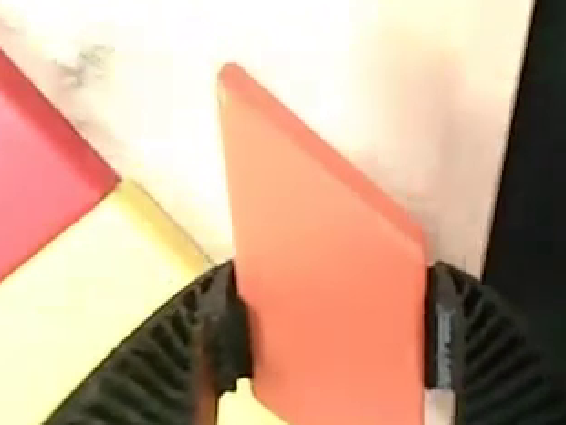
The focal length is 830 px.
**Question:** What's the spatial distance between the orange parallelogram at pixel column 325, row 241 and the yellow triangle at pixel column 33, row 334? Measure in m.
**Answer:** 0.059 meters or so.

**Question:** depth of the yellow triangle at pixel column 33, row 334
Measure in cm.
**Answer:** Roughly 15.2 centimeters from the viewpoint.

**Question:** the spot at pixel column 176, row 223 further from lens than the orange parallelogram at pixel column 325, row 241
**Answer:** yes

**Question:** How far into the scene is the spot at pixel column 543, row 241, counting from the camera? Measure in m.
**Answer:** 0.141 meters, roughly.

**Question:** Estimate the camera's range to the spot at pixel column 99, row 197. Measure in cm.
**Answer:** 14.1 centimeters, roughly.

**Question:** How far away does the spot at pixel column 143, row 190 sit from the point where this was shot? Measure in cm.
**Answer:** Roughly 14.5 centimeters.

